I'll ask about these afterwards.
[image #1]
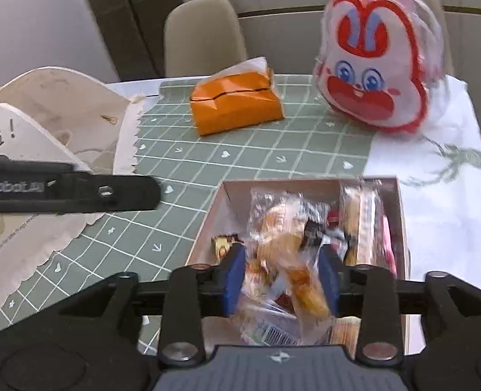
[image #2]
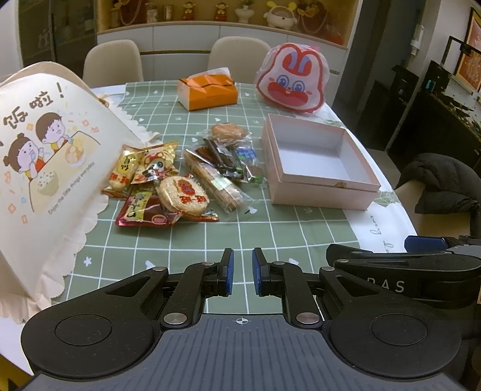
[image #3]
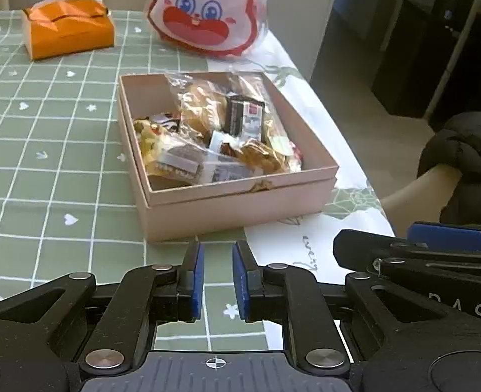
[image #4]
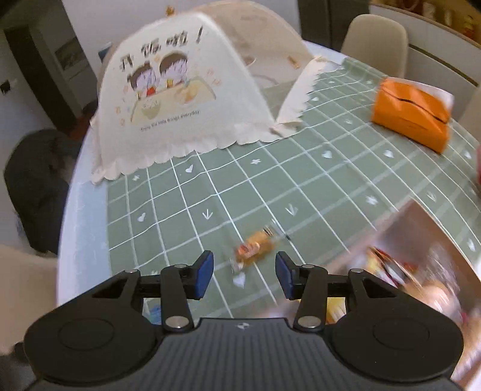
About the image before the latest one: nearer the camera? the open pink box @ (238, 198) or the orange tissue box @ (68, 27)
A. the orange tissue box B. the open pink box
B
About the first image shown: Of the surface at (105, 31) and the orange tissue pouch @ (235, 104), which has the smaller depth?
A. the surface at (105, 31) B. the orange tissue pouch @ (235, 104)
B
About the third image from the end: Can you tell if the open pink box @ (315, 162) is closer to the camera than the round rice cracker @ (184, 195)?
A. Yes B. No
B
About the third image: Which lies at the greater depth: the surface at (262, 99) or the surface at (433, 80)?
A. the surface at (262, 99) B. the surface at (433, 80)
B
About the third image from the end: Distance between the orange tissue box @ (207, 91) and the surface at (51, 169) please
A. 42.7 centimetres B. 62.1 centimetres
A
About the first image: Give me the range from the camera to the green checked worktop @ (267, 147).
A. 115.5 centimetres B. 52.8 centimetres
B
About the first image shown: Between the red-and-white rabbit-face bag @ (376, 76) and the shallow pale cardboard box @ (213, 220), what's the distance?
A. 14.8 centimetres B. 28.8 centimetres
B
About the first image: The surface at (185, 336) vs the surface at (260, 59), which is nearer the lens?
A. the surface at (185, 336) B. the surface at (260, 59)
A
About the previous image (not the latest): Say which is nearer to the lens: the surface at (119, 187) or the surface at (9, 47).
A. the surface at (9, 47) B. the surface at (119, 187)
B
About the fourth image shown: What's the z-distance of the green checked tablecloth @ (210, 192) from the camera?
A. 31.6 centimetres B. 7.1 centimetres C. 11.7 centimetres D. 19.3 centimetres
A
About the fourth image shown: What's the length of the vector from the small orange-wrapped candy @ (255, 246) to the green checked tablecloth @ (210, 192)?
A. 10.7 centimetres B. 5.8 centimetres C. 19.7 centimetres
A
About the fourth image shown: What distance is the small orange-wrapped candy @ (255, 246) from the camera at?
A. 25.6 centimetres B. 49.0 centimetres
A
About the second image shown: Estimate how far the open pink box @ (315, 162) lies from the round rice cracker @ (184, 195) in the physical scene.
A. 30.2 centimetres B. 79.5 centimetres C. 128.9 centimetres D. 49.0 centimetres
A
